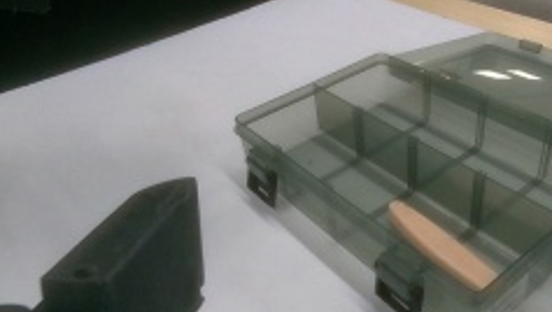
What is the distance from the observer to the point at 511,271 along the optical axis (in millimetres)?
198

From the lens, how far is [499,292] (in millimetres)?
195

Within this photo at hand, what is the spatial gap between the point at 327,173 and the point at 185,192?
0.26 metres

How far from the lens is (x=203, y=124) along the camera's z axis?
41.2 centimetres

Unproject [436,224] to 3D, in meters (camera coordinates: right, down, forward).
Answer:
(0.091, 0.039, 0.278)

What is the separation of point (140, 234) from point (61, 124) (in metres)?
0.41

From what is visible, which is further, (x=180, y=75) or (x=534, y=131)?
(x=180, y=75)

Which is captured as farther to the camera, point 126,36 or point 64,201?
point 126,36

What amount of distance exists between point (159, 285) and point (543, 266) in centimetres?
20.3

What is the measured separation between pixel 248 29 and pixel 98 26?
0.33 meters

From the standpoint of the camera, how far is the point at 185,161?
374 mm

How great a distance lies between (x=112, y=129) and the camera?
1.407 ft

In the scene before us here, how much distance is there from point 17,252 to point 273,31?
329mm

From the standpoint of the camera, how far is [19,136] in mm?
442

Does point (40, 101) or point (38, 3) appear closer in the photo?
point (38, 3)

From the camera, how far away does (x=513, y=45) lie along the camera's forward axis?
0.42m

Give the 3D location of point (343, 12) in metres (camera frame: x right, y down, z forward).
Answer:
(0.076, -0.158, 0.559)

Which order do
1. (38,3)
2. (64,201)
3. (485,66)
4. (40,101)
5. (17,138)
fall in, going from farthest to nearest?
(40,101)
(17,138)
(485,66)
(64,201)
(38,3)

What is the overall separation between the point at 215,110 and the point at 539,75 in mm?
262

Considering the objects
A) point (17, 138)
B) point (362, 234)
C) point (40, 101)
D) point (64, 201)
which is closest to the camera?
point (362, 234)

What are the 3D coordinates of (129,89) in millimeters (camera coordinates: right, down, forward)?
(-131, -60, 481)

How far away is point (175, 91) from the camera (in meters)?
0.47

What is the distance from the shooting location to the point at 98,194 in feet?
1.18
